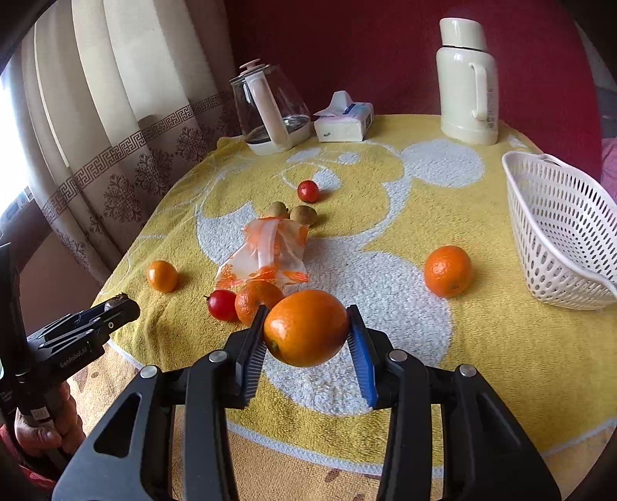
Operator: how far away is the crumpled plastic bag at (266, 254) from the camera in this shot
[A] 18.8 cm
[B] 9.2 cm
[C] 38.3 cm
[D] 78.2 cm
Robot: [A] 18.8 cm
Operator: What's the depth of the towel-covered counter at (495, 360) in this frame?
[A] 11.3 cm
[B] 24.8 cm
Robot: [A] 11.3 cm
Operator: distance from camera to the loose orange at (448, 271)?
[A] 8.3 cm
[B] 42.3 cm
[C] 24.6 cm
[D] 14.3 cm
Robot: [D] 14.3 cm
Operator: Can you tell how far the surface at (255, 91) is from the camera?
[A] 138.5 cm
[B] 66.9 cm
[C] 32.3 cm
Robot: [C] 32.3 cm
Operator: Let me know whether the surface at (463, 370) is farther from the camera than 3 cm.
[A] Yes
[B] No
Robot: [A] Yes
